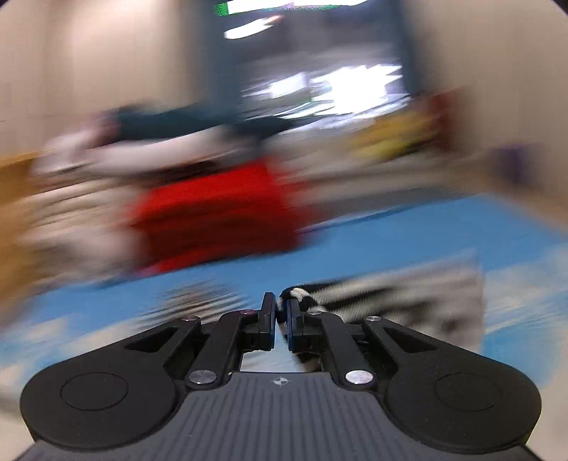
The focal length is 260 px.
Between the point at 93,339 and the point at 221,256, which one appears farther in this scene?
the point at 221,256

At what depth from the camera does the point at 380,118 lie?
1254 mm

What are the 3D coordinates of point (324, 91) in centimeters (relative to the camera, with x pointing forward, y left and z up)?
(177.0, -32.2, 109.8)

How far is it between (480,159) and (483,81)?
434 mm

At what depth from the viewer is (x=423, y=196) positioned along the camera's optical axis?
99.6 cm

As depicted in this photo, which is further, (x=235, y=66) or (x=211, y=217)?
(x=235, y=66)

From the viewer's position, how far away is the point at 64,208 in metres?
0.743

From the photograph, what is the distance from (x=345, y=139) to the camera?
170.5cm

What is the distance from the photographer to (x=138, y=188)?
803 millimetres

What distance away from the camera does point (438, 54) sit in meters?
1.113

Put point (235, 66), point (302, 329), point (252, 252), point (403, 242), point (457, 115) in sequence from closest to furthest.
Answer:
1. point (302, 329)
2. point (403, 242)
3. point (252, 252)
4. point (457, 115)
5. point (235, 66)

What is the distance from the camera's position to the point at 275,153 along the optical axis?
2.917ft

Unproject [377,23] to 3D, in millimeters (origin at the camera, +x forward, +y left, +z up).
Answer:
(1412, -717, 1601)

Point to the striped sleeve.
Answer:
(390, 294)

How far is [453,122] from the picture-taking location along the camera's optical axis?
106.4cm

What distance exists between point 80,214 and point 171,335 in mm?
966

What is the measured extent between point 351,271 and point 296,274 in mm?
133

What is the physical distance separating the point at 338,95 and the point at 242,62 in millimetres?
766
